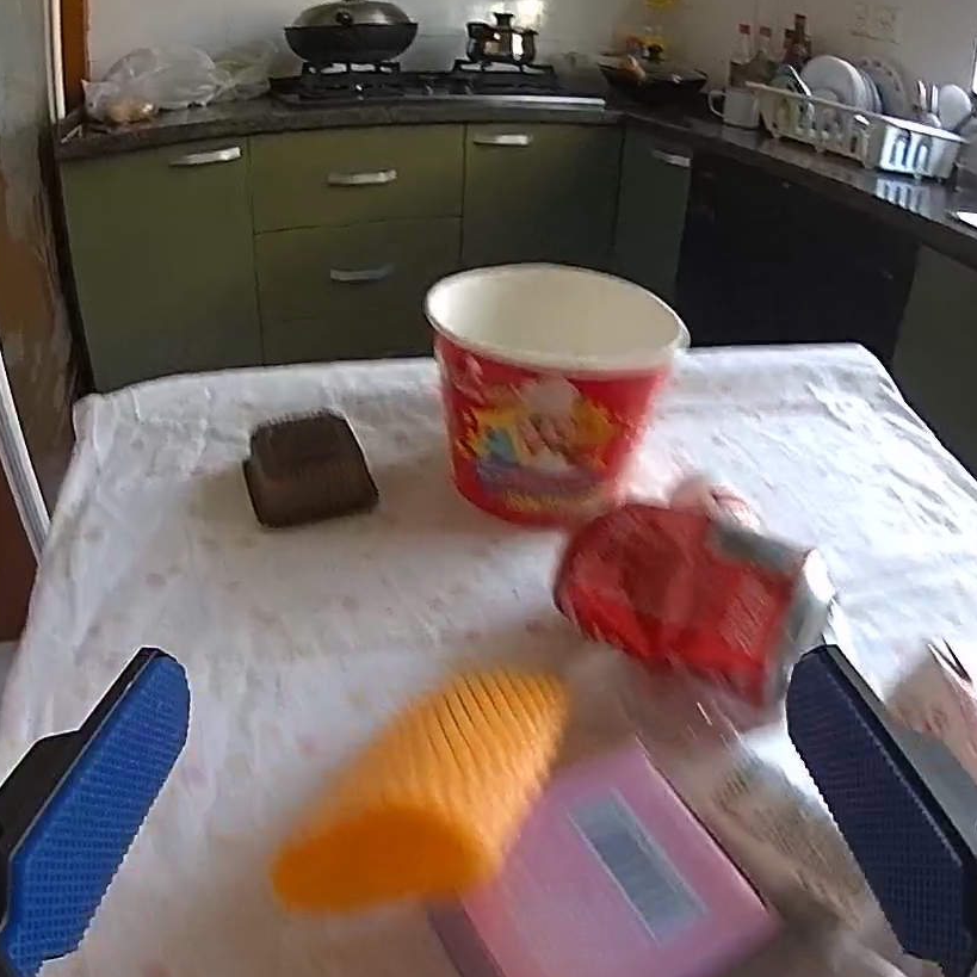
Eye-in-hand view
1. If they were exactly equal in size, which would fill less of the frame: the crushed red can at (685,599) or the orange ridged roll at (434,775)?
the crushed red can
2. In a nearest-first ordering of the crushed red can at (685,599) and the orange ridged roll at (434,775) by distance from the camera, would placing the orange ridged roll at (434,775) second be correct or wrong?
wrong
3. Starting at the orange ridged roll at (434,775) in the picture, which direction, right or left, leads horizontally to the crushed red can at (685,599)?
right
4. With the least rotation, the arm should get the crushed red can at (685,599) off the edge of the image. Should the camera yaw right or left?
left
